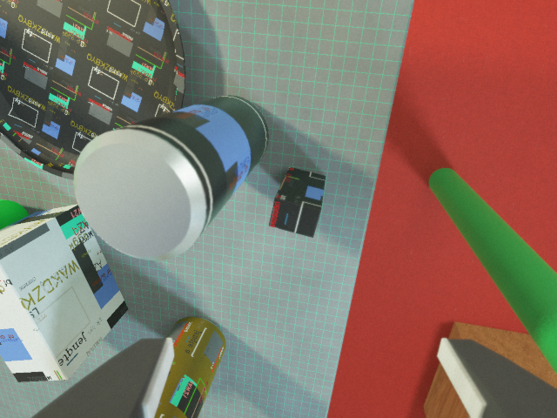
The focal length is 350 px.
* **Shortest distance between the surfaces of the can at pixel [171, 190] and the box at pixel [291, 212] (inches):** 0.8 in
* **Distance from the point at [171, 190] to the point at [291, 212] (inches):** 3.4 in
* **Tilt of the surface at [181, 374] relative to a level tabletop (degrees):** 90 degrees
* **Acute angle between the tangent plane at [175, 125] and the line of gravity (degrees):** 0 degrees
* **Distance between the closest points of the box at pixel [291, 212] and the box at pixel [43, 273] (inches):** 6.8 in
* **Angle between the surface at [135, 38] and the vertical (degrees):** 90 degrees
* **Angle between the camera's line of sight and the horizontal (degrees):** 65 degrees
